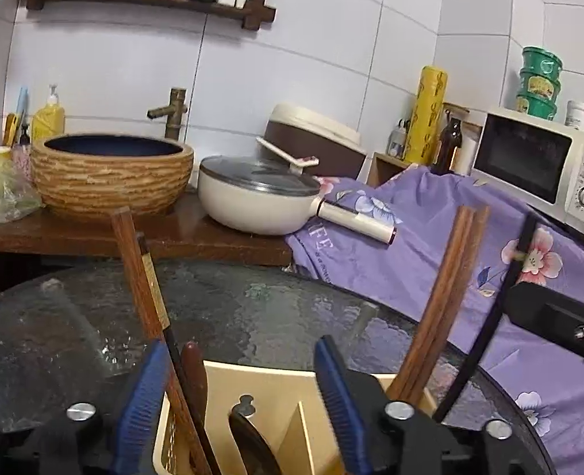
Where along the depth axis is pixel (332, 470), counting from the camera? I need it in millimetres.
199
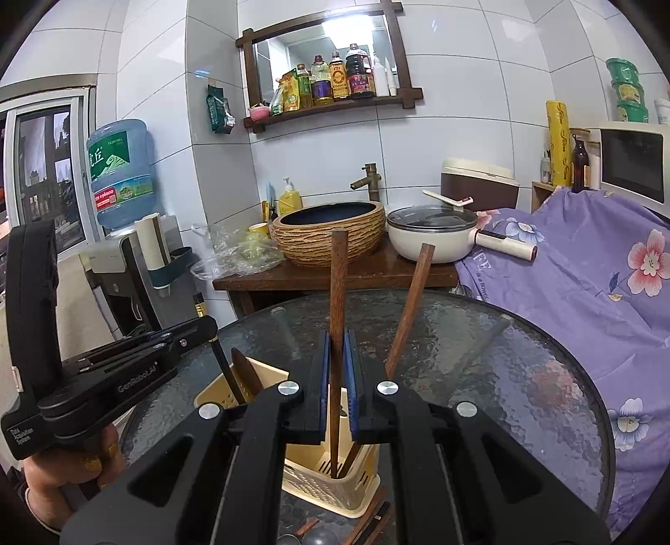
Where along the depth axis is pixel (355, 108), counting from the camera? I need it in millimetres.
917
